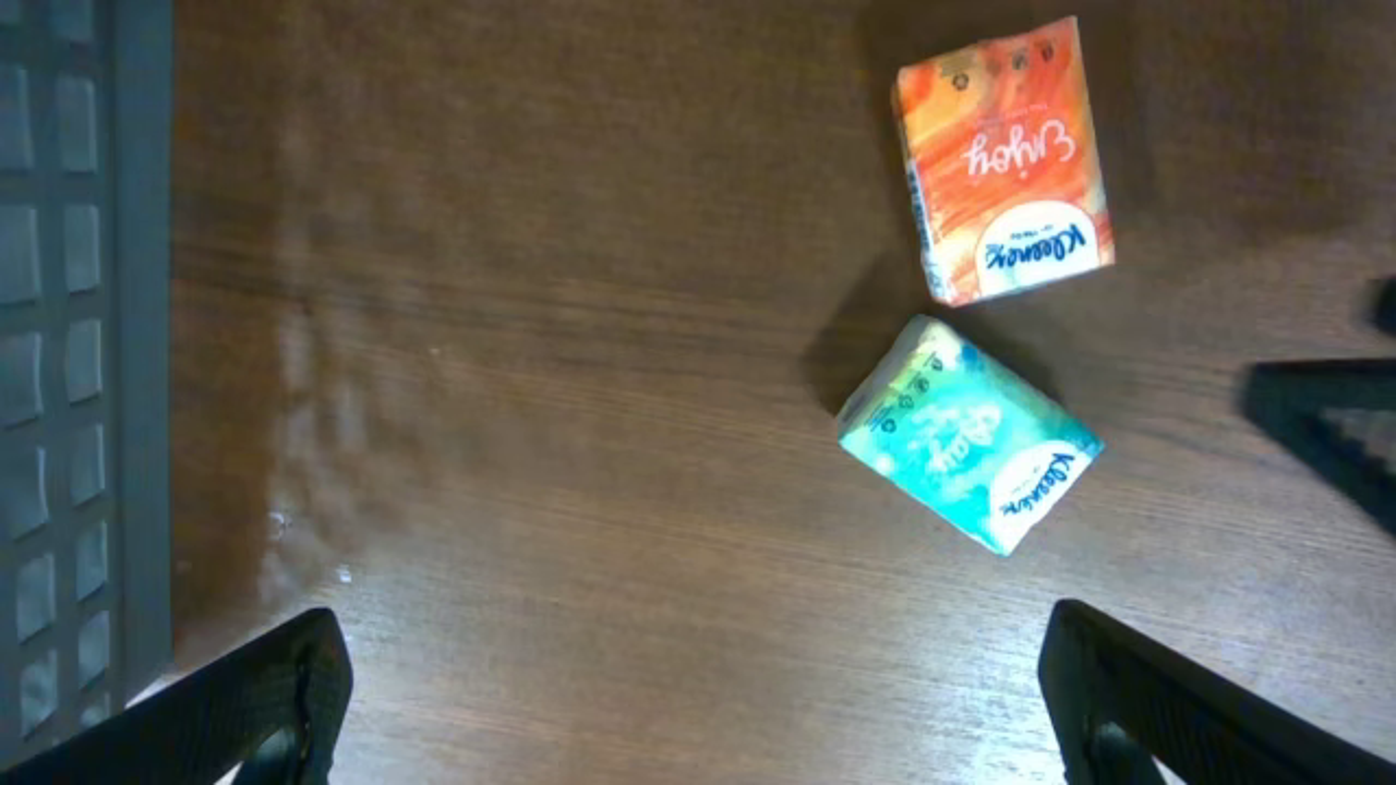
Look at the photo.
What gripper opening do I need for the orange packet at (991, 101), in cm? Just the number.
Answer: 5.4
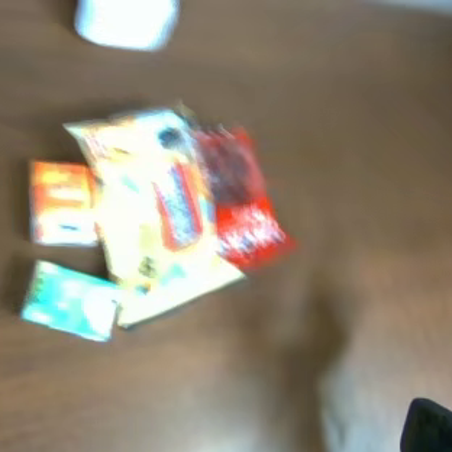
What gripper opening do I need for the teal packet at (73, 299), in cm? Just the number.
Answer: 5.1
